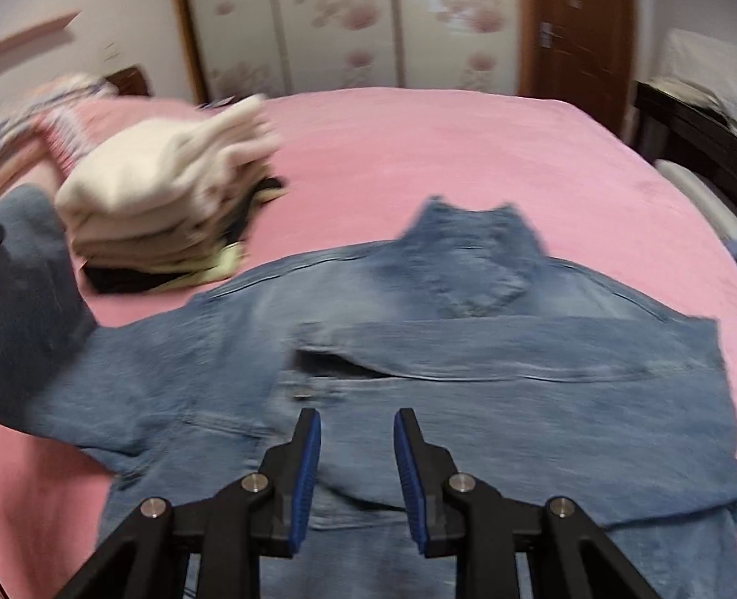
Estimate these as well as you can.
blue denim jacket position in the image ... 467,369
extra camera distance the spot at pixel 317,84 compared to the spot at pixel 310,323 ... 58.9 in
spatial distance the spot at pixel 411,73 to the spot at pixel 115,477 ... 83.0 in
